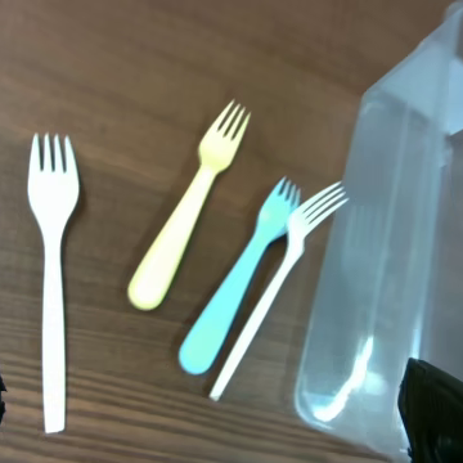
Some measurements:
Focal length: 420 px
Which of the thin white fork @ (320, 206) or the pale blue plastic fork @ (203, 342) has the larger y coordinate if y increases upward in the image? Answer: The thin white fork
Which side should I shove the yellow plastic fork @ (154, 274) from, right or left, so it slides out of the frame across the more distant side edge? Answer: Left
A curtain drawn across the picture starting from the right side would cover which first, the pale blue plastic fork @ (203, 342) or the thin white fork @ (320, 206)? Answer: The thin white fork
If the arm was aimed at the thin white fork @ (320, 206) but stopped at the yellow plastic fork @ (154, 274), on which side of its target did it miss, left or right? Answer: Left
